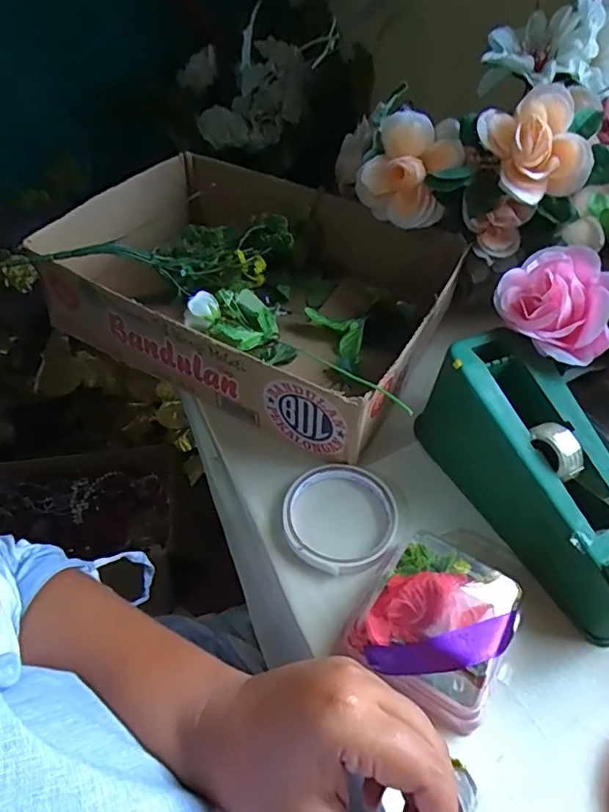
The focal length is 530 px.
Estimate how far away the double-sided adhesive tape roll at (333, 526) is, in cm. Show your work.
Opposite edges: (282, 520), (398, 520)
True size ~ 8.8 cm
Apparent size = 398 - 282 = 116 px
Distance = focal length * true size / apparent size = 530 * 8.8 / 116 = 40.2 cm
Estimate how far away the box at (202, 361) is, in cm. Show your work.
Opposite edges: (50, 224), (401, 390)
True size ~ 38.8 cm
Apparent size = sqrt((401 - 50)**2 + (390 - 224)**2) = 388 px
Distance = focal length * true size / apparent size = 530 * 38.8 / 388 = 53.0 cm
